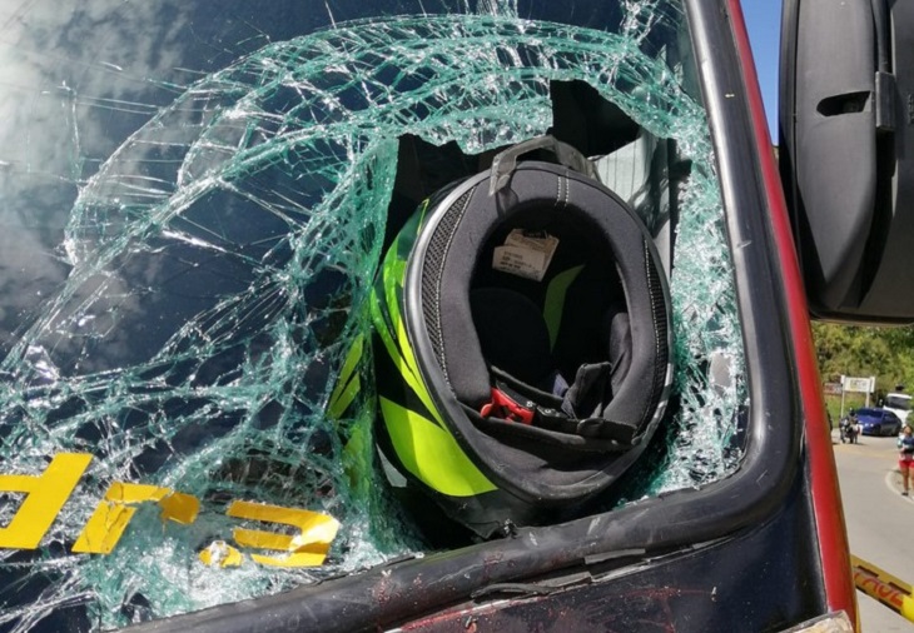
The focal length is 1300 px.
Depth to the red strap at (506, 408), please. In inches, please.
approx. 40.7 in
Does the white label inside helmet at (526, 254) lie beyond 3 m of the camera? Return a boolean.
false
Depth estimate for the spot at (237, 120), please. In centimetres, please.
approx. 105.1 cm
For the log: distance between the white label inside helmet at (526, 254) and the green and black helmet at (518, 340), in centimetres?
approx. 8.0 cm
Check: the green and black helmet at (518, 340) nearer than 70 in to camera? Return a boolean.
true
